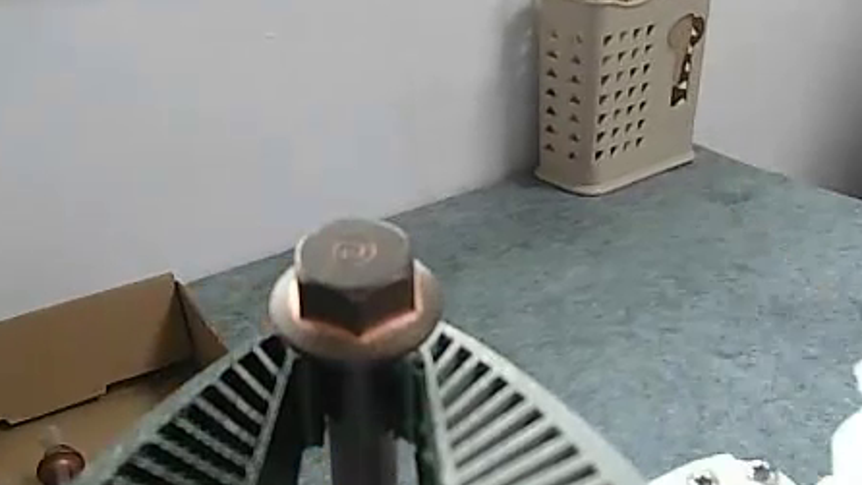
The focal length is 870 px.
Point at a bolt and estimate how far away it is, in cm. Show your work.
Pixel: (352, 265)
Edge pixels: (296, 277), (414, 277)
Size in the image = 414 - 296 = 118 px
True size ≈ 1.5 cm
Distance from the camera = focal length × true size / size in the image = 870 × 1.5 / 118 = 11.1 cm
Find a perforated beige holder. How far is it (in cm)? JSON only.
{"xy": [619, 62], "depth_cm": 67.3}
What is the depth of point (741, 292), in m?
0.568
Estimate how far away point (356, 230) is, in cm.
11.8
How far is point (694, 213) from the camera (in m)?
0.681
